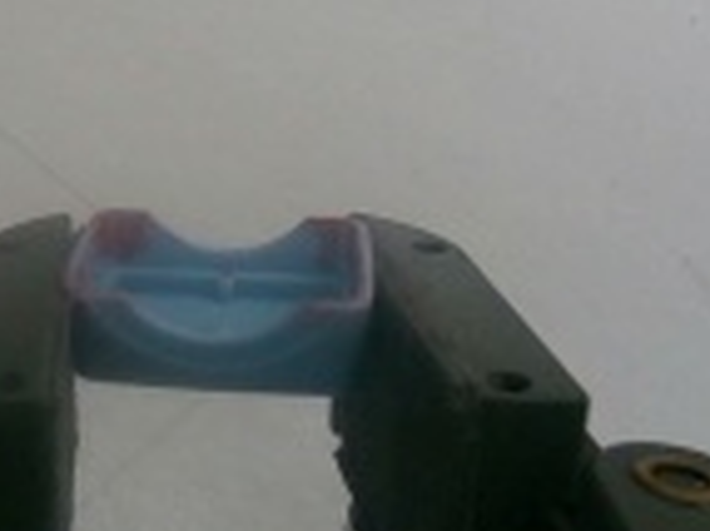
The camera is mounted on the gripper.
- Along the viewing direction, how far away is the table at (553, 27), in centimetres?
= 27.7
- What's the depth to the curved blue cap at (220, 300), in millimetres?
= 81
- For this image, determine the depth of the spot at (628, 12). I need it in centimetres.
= 29.5
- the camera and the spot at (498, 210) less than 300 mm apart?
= yes
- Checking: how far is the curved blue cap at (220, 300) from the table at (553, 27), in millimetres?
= 213
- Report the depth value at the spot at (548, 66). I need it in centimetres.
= 26.3
